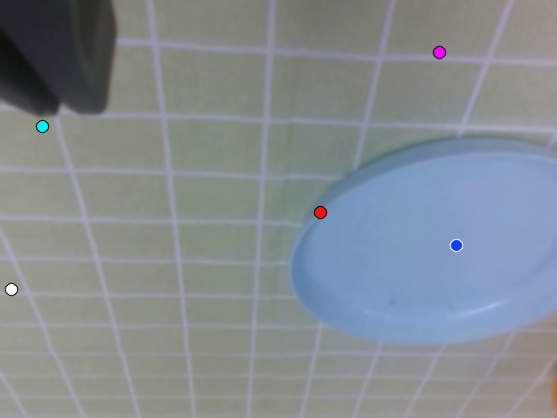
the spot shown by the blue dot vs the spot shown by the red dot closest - the spot shown by the red dot
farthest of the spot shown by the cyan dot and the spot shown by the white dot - the spot shown by the white dot
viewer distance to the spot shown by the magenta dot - 281 mm
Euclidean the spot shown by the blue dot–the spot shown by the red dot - 108 mm
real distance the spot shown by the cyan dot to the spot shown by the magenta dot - 195 mm
